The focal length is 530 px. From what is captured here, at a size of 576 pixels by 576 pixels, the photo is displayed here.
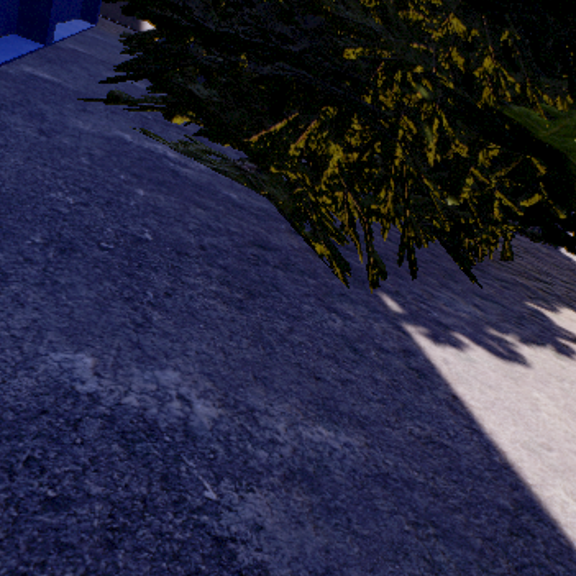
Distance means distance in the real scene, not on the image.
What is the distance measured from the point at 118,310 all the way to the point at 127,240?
993 mm

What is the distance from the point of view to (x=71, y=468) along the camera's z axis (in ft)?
5.89

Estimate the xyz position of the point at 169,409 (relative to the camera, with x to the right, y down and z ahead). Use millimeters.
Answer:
(-506, 528, 2255)

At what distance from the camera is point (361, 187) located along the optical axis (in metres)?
5.18

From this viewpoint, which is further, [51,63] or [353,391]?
[51,63]

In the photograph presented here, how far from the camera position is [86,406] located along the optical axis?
2092 mm

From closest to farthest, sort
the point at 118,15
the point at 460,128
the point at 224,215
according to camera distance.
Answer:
the point at 460,128 < the point at 224,215 < the point at 118,15

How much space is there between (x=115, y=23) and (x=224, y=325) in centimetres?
2595

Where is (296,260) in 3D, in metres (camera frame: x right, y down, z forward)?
(0.08, -0.24, 4.65)

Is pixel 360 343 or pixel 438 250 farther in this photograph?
pixel 438 250

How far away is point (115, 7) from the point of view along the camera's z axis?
2513 centimetres

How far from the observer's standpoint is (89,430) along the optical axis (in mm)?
1981

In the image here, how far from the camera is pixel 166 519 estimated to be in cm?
175

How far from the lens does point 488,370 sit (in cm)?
402

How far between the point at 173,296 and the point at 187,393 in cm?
93

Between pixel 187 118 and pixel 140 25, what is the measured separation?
81.6 feet

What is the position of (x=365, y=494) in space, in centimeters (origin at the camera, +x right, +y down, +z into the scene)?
(33, 89, 221)

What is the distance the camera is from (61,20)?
583 inches

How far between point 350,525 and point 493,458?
1236 millimetres

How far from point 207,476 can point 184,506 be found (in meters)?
0.18

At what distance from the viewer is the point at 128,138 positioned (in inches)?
248

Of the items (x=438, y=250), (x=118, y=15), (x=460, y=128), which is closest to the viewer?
(x=460, y=128)
